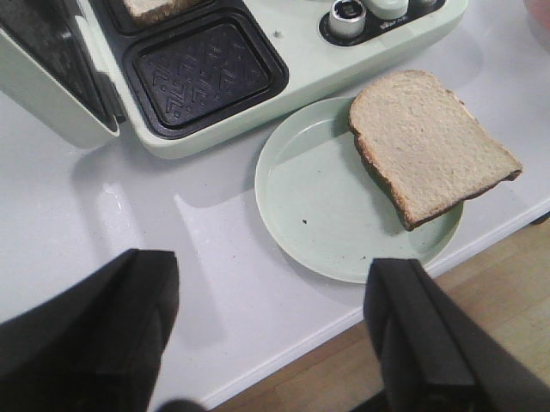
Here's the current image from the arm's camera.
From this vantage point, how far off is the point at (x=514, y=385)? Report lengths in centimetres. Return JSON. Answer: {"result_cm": 6.8}
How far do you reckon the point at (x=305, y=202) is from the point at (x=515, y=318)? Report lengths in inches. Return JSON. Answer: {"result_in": 37.0}
